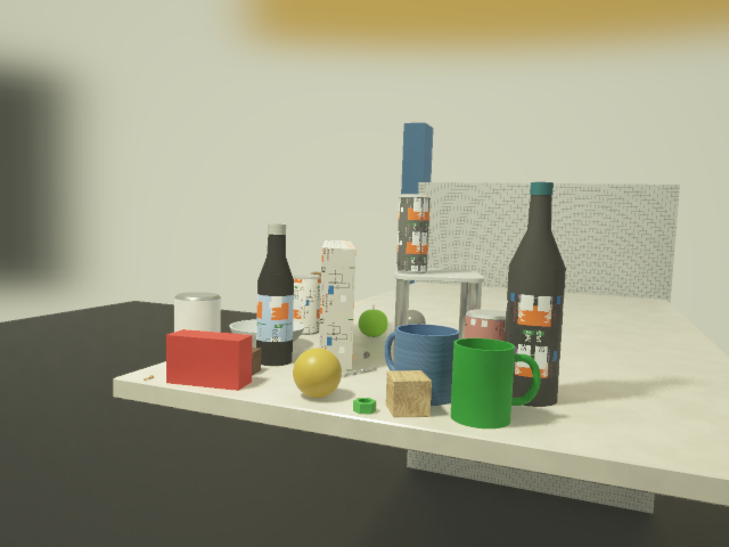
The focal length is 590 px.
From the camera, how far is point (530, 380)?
31.09 inches

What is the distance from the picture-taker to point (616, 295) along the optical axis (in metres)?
2.121

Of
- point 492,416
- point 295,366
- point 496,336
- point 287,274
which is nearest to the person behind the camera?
point 492,416

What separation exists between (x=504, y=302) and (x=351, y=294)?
1030mm

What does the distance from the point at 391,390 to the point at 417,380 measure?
0.037 metres

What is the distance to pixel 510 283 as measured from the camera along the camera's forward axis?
80.6 cm

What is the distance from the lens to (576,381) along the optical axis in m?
0.931

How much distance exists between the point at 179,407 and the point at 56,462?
1941 millimetres

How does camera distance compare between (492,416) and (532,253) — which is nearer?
(492,416)

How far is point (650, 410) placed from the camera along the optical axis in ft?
2.598

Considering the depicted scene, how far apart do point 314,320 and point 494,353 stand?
0.593 m

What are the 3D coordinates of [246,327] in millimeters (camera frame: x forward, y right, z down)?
(1142, -230, 106)

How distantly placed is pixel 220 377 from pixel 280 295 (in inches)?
7.15

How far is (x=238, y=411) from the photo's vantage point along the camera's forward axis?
784 mm

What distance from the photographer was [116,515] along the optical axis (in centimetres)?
197.8

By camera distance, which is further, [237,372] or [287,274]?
[287,274]

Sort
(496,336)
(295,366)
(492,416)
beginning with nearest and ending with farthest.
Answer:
(492,416) → (295,366) → (496,336)

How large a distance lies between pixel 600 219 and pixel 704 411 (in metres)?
1.435

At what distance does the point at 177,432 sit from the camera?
108.29 inches

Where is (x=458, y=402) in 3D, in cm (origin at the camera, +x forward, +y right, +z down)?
(71.4, 11.4, 15.7)

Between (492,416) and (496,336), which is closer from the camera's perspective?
(492,416)

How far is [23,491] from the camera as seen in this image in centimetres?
212.1

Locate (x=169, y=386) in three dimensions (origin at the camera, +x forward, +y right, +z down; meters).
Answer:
(0.824, -0.275, 0.160)
